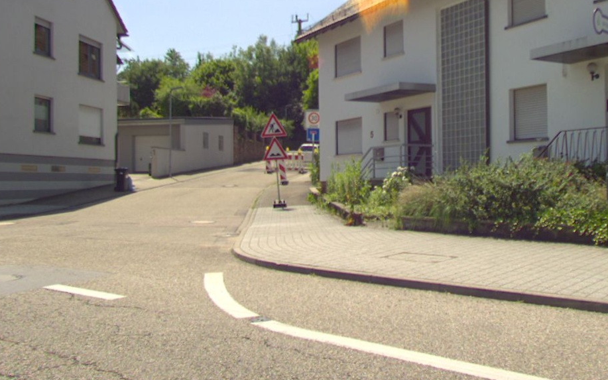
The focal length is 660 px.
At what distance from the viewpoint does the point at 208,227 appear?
56.3 feet

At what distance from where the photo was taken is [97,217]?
65.5ft

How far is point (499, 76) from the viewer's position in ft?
53.7

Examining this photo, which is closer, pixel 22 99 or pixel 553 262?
pixel 553 262

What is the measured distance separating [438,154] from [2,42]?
14797 mm

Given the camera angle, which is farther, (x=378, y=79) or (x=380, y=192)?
(x=378, y=79)

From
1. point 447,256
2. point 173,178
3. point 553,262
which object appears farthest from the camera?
point 173,178

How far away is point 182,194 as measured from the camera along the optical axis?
27.5 meters

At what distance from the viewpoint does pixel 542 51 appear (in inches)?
532

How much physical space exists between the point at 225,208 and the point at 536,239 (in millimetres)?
13438

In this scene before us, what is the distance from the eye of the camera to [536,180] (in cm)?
1119

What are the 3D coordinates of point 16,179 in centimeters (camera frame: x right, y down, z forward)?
(-986, -36, 2322)

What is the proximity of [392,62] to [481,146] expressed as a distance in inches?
185

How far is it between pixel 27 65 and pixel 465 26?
50.1ft

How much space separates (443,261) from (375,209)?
720cm

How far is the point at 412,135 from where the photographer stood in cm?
2010

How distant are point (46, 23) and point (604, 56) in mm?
19665

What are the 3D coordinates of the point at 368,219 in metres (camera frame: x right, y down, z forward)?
(1.53, 0.66, 15.53)

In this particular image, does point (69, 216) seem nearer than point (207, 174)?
Yes

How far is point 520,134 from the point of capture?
16.0 m

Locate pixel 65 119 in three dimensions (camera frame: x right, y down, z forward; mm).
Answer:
(-9186, -2692, 25957)

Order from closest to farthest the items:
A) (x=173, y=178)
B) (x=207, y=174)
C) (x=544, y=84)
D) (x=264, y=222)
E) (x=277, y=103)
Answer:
(x=544, y=84) < (x=264, y=222) < (x=173, y=178) < (x=207, y=174) < (x=277, y=103)

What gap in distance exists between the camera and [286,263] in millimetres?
9794
